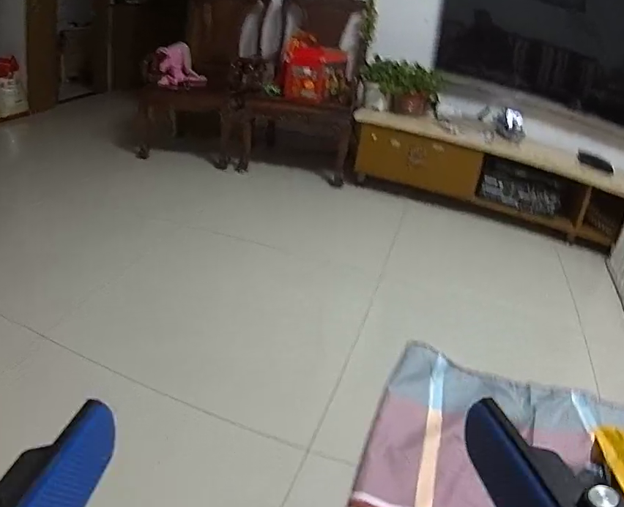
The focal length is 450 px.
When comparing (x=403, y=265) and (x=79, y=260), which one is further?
(x=403, y=265)

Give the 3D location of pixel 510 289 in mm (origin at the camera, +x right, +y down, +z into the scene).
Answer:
(770, 130, 1627)

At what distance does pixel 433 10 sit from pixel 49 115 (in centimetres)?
308.5

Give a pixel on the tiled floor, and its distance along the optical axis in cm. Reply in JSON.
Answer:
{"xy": [159, 276], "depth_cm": 143.2}

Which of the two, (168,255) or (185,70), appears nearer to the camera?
(168,255)

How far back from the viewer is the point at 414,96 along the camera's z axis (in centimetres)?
214.1

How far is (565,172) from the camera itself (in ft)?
6.234

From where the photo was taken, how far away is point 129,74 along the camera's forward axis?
4.177 metres

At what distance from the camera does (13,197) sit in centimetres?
187.1

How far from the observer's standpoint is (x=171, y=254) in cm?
155.2

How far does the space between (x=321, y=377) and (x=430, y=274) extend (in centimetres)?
70.8

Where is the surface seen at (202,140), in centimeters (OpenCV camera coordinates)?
(-68.9, -72.4, 275.1)

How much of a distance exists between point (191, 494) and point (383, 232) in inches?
53.50

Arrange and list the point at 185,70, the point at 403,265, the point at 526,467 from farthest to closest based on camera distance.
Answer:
the point at 185,70 > the point at 403,265 > the point at 526,467

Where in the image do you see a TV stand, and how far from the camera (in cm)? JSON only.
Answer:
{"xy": [496, 167], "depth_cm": 205.8}

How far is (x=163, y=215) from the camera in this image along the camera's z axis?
1.824 m

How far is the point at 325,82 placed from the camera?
2.124 metres

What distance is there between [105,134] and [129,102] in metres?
1.022

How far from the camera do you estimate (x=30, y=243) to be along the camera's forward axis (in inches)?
59.48
